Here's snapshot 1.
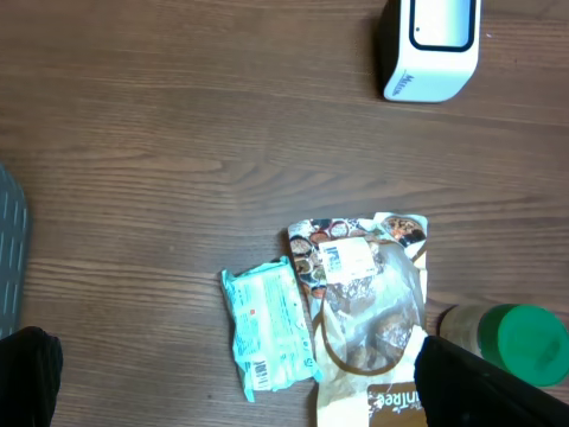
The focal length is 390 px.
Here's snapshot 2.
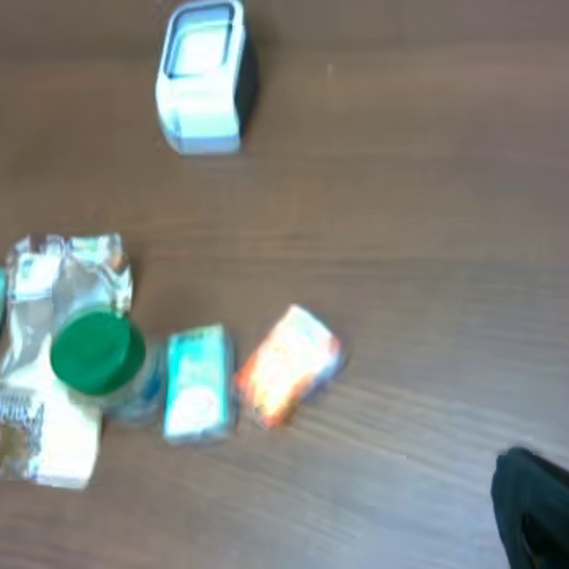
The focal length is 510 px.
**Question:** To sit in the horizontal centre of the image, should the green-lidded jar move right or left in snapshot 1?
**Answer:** left

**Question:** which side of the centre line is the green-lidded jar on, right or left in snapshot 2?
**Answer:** left

